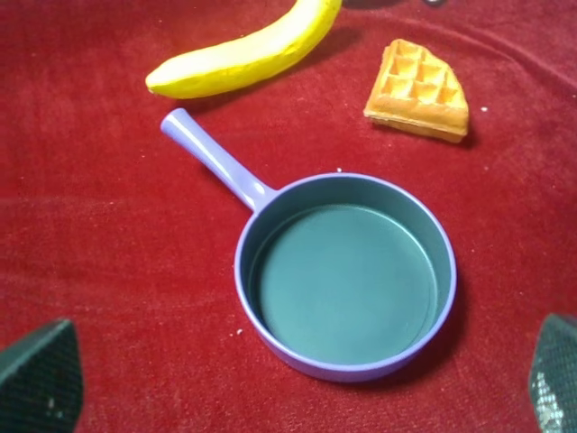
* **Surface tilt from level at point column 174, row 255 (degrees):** 0
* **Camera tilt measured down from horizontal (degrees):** 58
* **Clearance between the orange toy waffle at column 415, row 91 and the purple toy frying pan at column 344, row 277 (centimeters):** 7.2
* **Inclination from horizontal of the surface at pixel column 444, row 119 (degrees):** 69
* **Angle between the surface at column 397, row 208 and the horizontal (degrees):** 85
